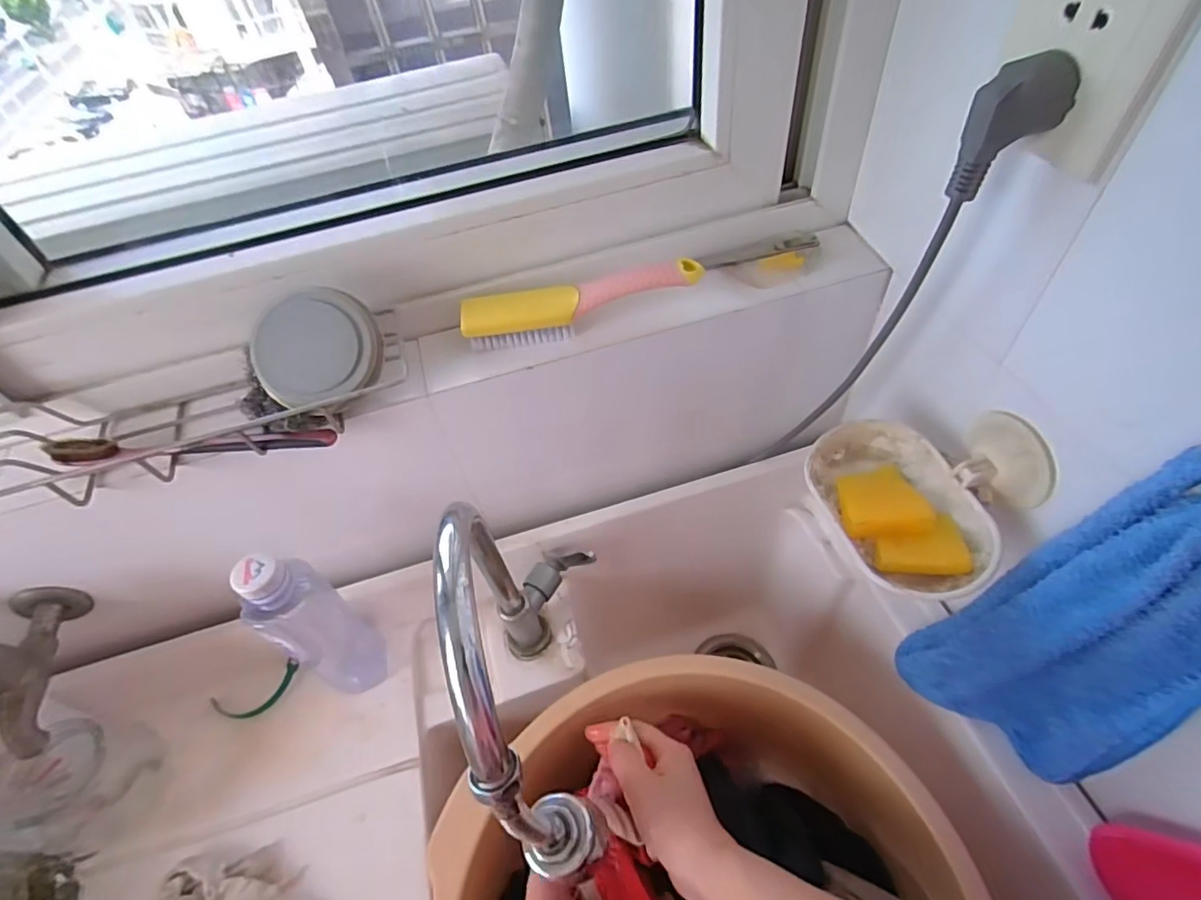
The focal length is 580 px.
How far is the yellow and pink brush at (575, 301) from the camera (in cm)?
43.1
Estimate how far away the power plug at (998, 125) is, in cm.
30.1
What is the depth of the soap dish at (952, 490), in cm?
39.6
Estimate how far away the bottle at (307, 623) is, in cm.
46.2
